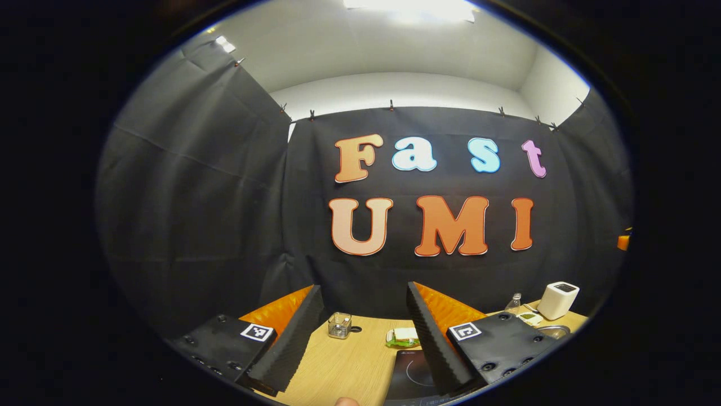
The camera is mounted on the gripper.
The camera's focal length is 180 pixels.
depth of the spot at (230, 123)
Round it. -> Roughly 0.58m from the viewpoint.
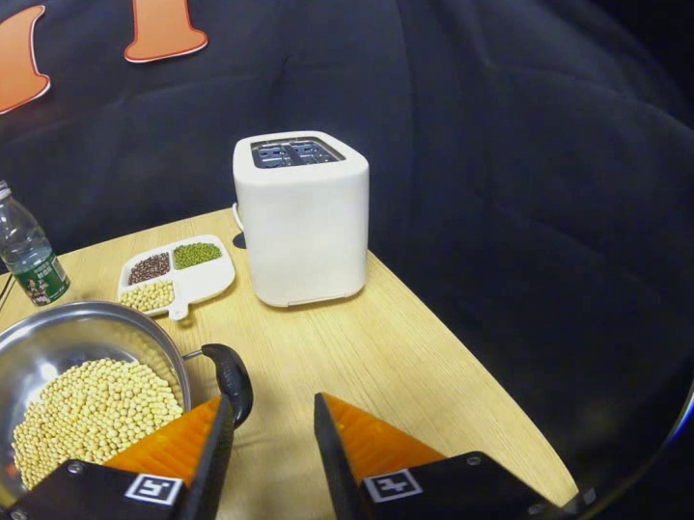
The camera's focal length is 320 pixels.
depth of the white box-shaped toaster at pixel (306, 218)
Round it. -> Roughly 0.25m from the viewpoint.
